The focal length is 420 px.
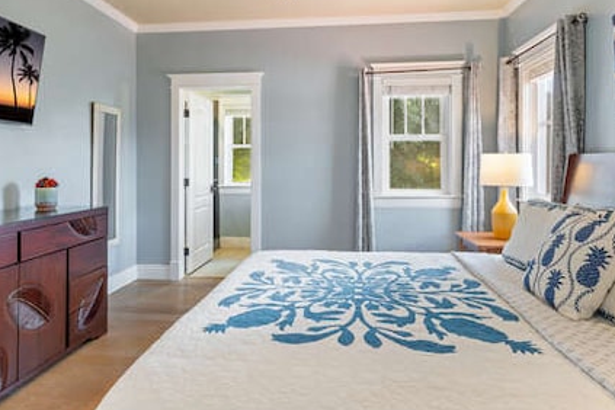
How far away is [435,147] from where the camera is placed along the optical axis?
421 cm

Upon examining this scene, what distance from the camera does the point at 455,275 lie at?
2124 millimetres

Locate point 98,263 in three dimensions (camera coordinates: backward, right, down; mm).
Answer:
(-2956, -1467, 404)

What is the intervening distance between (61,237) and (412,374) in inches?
89.8

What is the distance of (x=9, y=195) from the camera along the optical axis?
2.74m

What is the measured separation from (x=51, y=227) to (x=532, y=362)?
2.49 m

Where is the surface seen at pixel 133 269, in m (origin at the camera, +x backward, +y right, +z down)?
(-4.43, -1.83, 0.66)

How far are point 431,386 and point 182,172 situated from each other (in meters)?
3.81

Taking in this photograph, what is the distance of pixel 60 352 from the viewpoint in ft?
8.52

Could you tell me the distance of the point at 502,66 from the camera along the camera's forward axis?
3.74m

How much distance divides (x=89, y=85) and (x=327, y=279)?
2.87 metres

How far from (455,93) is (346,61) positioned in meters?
1.09

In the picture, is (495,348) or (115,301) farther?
(115,301)

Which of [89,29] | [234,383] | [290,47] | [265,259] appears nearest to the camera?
[234,383]

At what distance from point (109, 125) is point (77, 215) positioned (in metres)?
1.49

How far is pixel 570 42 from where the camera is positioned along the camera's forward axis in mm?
2636

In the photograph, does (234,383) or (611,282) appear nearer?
(234,383)

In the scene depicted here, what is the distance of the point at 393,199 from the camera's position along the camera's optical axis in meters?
4.20

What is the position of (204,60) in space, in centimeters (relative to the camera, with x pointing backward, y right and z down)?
(-424, -107, -150)

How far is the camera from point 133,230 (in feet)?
14.5

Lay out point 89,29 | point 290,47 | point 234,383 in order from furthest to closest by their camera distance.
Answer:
point 290,47 > point 89,29 > point 234,383

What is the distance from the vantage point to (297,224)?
4286 millimetres

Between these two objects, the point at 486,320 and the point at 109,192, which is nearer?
the point at 486,320
